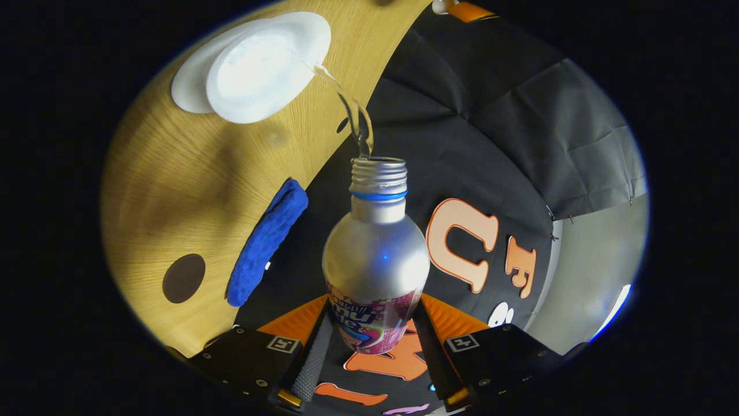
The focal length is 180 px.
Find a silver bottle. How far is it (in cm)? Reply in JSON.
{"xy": [376, 252], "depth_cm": 8.1}
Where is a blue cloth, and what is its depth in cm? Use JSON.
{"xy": [288, 205], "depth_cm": 28.6}
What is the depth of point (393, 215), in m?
0.09
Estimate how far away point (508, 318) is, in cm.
44.5
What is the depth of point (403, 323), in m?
0.10
